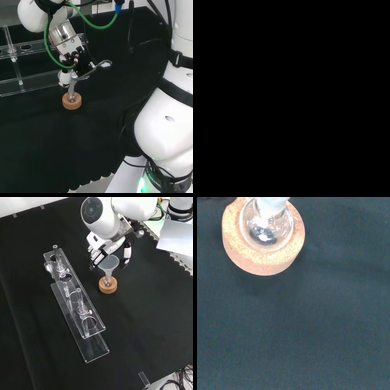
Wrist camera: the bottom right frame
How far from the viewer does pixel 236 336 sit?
0.231 meters

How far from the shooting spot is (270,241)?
23.0cm

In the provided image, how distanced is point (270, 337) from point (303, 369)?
0.148 ft

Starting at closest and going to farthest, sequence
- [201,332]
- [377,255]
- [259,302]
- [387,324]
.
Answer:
[201,332] < [259,302] < [387,324] < [377,255]

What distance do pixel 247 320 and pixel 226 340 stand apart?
0.085ft

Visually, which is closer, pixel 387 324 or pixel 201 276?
pixel 201 276

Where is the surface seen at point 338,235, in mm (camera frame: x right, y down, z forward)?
(53, -69, 290)

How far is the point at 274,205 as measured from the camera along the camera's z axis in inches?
7.82

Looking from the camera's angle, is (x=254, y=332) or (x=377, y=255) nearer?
(x=254, y=332)

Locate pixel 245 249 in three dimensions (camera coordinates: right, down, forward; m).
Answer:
(-0.044, -0.040, 0.225)

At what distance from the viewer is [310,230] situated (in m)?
0.281

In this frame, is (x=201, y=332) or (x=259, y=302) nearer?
(x=201, y=332)

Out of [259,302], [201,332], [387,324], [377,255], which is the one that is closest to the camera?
[201,332]

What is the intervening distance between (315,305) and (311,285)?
0.023 m

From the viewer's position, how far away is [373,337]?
26.7cm

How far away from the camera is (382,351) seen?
0.872 feet

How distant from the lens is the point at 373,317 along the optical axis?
0.899 ft

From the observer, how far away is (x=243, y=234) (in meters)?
0.226

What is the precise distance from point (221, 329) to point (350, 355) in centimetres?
13.1

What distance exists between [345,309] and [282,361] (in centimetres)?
8.9

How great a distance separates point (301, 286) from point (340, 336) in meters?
0.067

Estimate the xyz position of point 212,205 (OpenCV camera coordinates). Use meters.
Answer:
(-0.083, -0.090, 0.258)

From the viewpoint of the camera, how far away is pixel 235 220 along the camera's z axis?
0.227m
